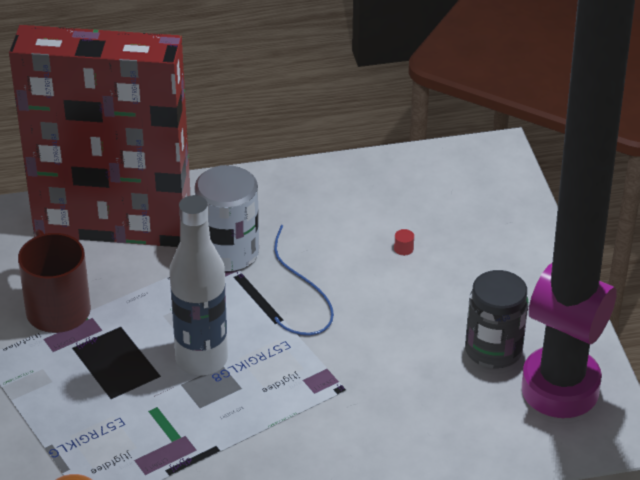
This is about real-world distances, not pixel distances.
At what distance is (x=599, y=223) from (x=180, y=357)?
510 millimetres

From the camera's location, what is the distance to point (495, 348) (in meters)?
2.01

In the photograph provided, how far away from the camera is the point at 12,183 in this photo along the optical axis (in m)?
3.41

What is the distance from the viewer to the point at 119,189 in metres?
2.13

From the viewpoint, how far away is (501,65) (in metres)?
2.93

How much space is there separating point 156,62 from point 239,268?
0.29 metres

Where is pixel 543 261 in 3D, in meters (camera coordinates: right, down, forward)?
(0.270, 0.026, 2.168)

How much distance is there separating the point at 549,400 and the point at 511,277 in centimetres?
14.4

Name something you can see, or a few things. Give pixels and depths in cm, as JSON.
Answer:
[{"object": "box", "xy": [102, 132], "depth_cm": 206.9}, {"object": "can", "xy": [231, 213], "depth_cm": 208.2}]

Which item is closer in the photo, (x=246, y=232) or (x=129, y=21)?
(x=246, y=232)

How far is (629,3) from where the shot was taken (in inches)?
63.29

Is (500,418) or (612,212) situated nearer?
(500,418)

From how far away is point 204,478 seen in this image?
1.92 meters

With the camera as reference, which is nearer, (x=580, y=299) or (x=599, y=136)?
(x=599, y=136)

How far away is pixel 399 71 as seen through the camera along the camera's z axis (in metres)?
3.67

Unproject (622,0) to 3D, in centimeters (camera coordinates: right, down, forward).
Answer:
(26.9, -21.3, 159.8)

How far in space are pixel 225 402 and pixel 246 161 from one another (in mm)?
1501

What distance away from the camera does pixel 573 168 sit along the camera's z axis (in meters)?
1.75
